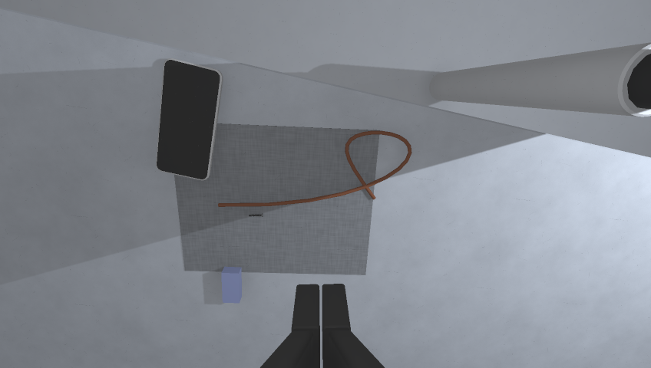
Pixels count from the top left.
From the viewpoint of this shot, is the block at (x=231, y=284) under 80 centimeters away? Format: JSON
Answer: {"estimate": true}
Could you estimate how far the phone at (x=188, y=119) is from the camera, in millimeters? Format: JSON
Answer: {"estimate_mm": 380}
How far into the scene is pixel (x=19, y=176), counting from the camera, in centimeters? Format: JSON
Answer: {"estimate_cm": 41}
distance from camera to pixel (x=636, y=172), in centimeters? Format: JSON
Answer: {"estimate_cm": 43}
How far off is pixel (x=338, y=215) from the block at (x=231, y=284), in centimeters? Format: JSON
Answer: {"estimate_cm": 19}
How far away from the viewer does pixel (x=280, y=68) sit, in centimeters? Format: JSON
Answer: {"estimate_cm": 97}
